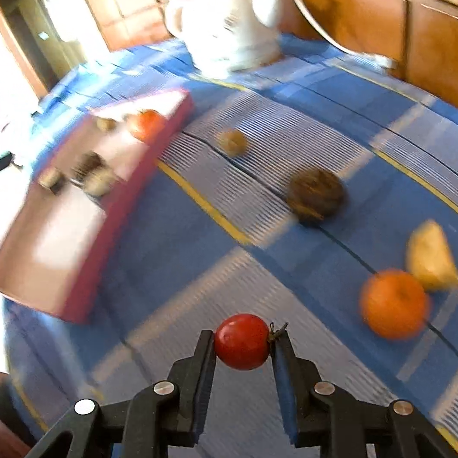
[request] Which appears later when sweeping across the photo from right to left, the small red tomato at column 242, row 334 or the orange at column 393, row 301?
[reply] the small red tomato
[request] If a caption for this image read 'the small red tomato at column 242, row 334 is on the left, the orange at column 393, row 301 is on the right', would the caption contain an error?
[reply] no
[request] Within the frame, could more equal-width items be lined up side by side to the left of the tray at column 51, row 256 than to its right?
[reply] no
